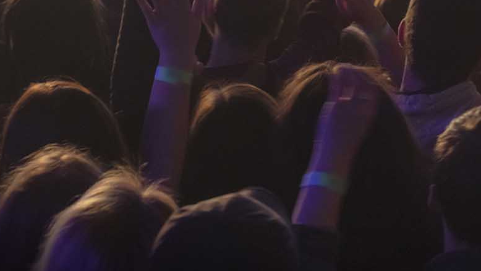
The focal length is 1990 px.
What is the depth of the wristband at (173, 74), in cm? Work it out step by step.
Edges: (154, 72), (193, 78)
Physical size ≈ 6.8 cm
Size in the image = √((193 − 154)² + (78 − 72)²) = 39 px
Depth = focal length × physical size ÷ size in the image = 1990 × 6.8 ÷ 39 = 347.0 cm
